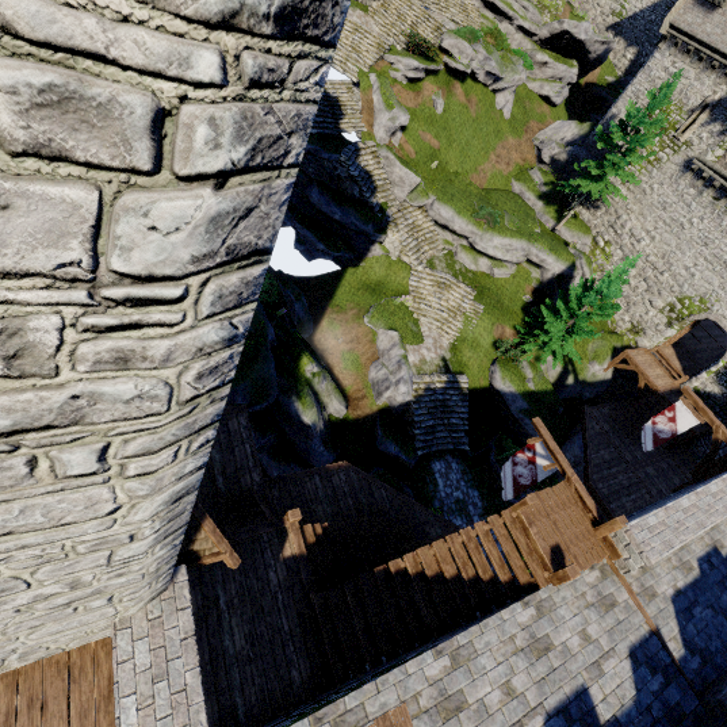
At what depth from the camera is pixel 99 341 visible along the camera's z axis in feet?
6.06

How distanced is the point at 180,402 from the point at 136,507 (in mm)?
1370

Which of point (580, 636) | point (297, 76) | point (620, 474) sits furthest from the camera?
point (620, 474)

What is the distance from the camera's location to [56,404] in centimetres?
208

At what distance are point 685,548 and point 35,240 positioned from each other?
16.5 meters

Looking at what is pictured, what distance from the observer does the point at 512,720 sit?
829 cm

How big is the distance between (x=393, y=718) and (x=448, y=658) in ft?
4.89

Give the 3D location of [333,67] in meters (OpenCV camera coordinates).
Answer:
(-1.77, -17.78, 24.89)

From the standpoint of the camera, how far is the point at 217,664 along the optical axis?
31.1 ft

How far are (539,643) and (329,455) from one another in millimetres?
12537

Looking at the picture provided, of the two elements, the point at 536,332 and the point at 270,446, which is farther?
the point at 536,332

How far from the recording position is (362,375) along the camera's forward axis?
77.9 feet

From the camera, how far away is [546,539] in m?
10.8

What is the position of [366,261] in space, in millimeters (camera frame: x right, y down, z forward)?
(188, -6337, 26335)

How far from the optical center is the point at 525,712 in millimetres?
8486

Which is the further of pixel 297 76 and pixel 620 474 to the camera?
pixel 620 474

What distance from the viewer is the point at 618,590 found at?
10.9 meters

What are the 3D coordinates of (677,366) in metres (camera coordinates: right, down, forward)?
(20.34, 0.09, 27.66)

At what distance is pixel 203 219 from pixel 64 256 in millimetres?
469

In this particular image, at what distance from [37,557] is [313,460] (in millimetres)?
17085

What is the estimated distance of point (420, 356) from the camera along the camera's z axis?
2442 centimetres

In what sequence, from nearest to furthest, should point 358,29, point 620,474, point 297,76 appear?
point 297,76, point 620,474, point 358,29

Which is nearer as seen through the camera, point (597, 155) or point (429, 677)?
point (429, 677)
